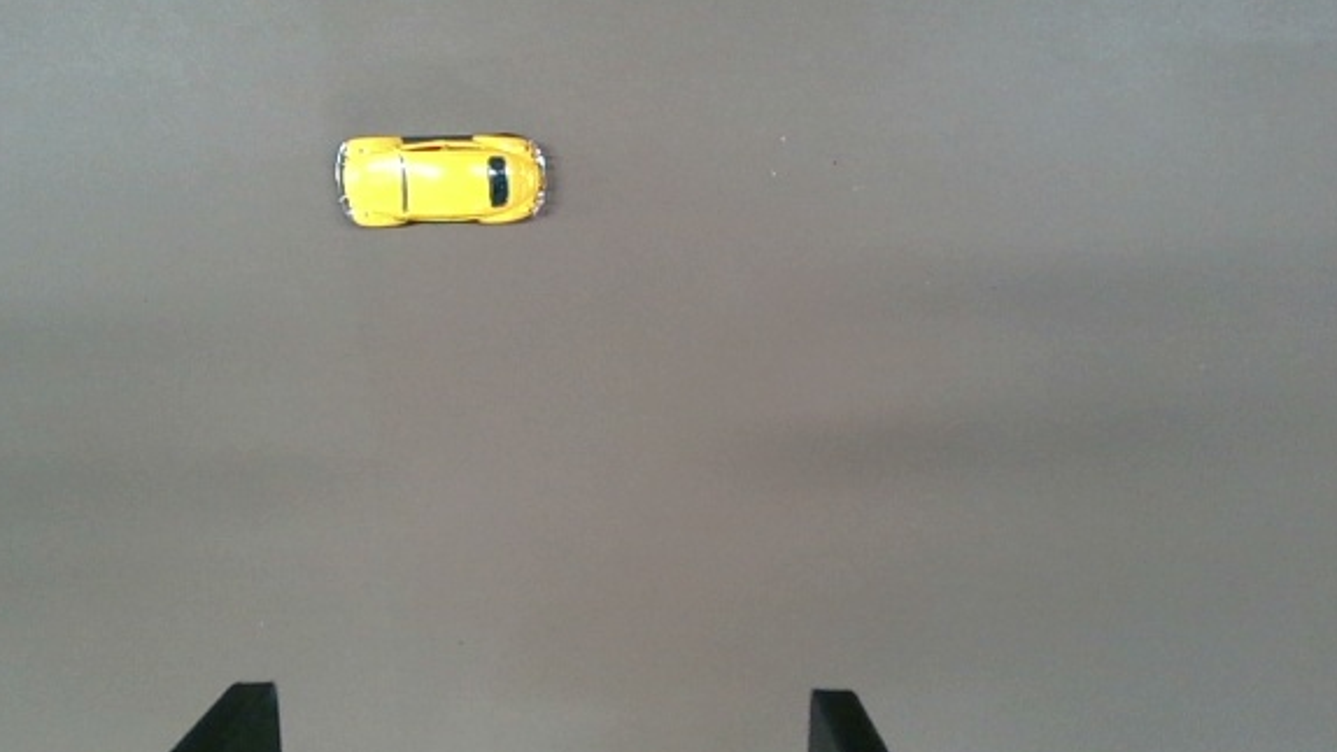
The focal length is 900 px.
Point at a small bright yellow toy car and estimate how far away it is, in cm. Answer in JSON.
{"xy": [397, 180], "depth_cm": 47.2}
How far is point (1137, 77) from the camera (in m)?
0.478
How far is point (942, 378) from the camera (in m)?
0.525
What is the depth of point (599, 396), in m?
0.531
